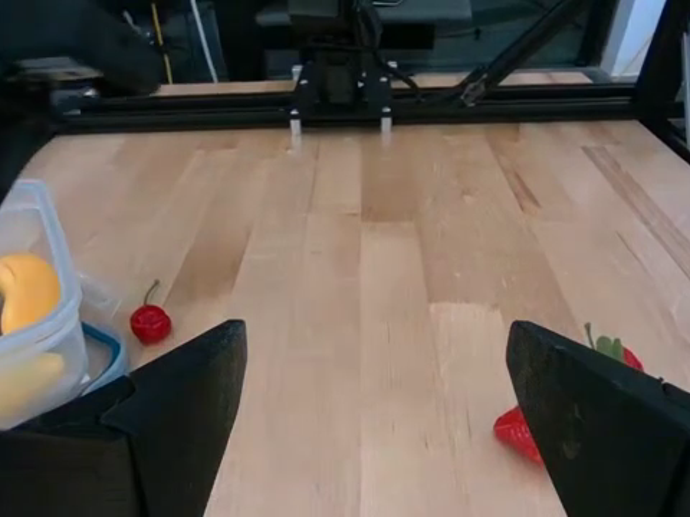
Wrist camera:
1. What is the remaining forward travel for the fingers to reach the red cherry near [150, 322] (cm)? Just the number.
17.0
2. How far is the red toy strawberry near [511, 428] from the end effector fingertips (cm)? Just the number.
16.0
3. Relative to the gripper, how far over to the left or right is the red cherry near [150, 322] (cm)? Just the number. Positive means right.
-13.1
